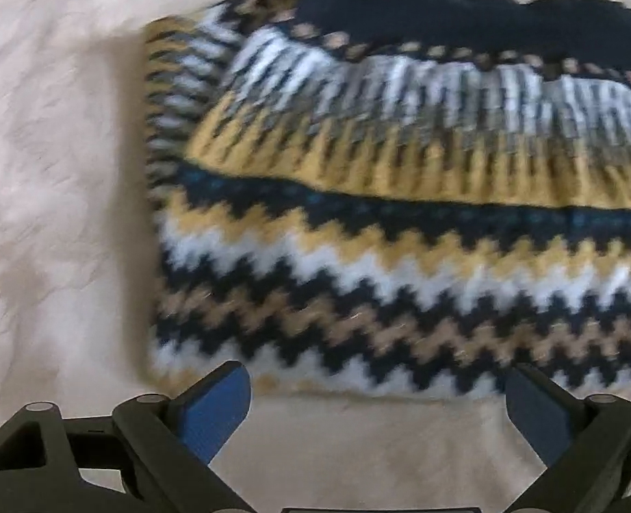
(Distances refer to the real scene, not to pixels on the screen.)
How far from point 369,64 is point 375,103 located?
0.093 feet

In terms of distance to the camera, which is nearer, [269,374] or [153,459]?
[153,459]

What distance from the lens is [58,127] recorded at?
0.26 meters

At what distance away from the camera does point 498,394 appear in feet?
0.61

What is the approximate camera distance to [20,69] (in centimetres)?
27.4

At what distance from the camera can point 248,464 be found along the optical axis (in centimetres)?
18.9

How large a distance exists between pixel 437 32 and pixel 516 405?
0.22 m

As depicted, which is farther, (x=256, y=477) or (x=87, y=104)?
(x=87, y=104)

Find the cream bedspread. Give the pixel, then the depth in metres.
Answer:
[9,140], 0.253 metres

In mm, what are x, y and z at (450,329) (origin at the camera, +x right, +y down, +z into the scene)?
(54, 30, 199)

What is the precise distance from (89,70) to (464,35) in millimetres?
222

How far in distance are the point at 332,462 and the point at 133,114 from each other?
0.20 metres

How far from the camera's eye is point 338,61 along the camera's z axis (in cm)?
25.6

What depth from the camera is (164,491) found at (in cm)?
6.9

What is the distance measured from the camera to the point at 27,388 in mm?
202

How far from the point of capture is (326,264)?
0.687 ft

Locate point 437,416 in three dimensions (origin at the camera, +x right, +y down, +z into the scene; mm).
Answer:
(47, 62, 187)

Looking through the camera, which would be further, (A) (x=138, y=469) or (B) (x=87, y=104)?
(B) (x=87, y=104)
